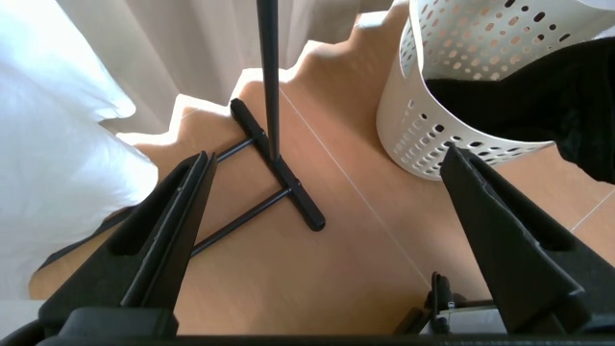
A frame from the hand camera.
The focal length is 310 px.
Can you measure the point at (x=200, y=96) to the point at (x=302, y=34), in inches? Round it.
About 12 inches
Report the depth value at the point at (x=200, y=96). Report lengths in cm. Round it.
About 82 centimeters
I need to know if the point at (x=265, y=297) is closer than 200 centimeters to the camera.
Yes
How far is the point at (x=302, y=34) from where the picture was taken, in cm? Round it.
About 82 centimeters
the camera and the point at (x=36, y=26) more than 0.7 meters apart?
No
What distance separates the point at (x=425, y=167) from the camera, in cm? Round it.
About 75 centimeters
